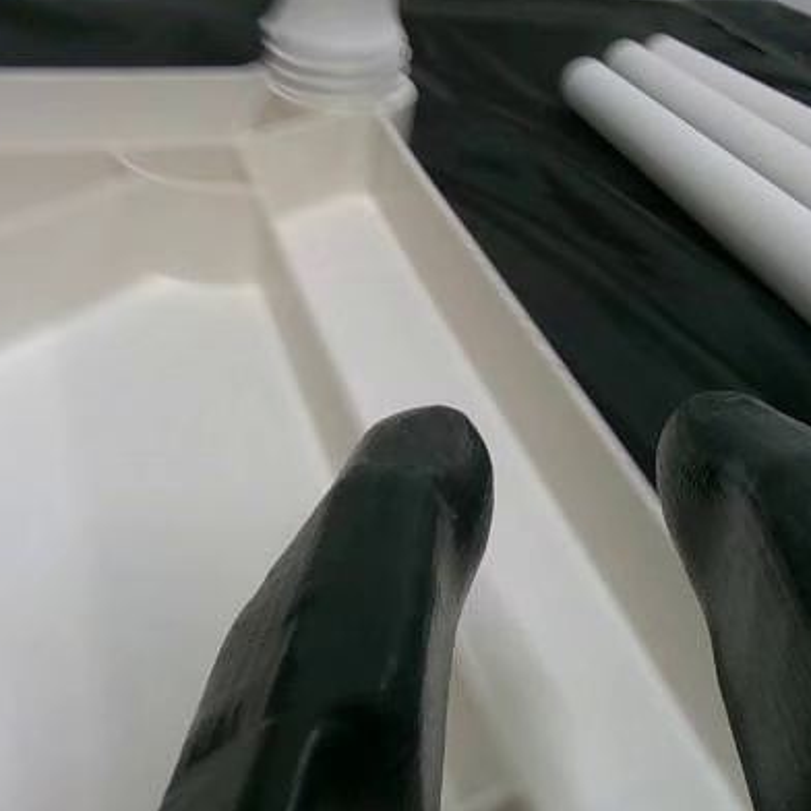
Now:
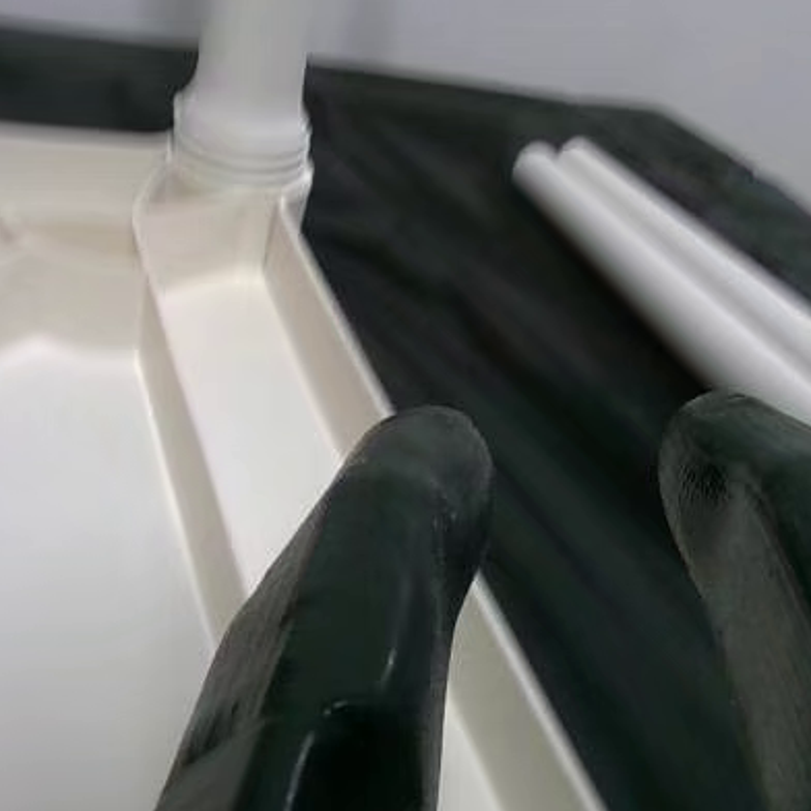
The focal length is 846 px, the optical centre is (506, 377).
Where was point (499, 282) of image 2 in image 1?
[620, 184]
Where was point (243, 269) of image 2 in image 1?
[354, 187]
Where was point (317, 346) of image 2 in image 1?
[441, 257]
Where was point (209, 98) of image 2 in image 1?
[294, 13]
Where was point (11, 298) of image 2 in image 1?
[127, 235]
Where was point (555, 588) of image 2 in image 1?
hidden
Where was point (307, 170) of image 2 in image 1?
[407, 81]
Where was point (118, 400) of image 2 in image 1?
[245, 329]
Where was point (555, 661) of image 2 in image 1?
hidden
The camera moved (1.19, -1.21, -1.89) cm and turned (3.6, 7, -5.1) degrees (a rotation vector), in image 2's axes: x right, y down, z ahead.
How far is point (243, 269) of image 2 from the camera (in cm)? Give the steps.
In image 1: (354, 187)
Lens distortion: small
Without the rotation = (354, 187) rotated by (-3.6, -7, 5.1) degrees = (263, 220)
Disparity in y = 220 − 269 = -49 px
Pixels from centre = 220 − 377 = -157 px
Depth = (focal length × move down − pixels from centre × move ahead) ÷ disparity = (846 × (-1.21) − (-157) × (-1.89)) ÷ (-49) = (-1023.66 − 296.73) ÷ (-49) = -1320.39 ÷ (-49) = 26.9 cm
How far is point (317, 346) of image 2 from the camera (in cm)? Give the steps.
In image 1: (441, 257)
Lens distortion: small
Without the rotation = (441, 257) rotated by (-3.6, -7, 5.1) degrees = (345, 299)
Disparity in y = 299 − 346 = -47 px
Pixels from centre = 299 − 377 = -78 px
Depth = (focal length × move down − pixels from centre × move ahead) ÷ disparity = (846 × (-1.21) − (-78) × (-1.89)) ÷ (-47) = (-1023.66 − 147.42) ÷ (-47) = -1171.08 ÷ (-47) = 24.9 cm
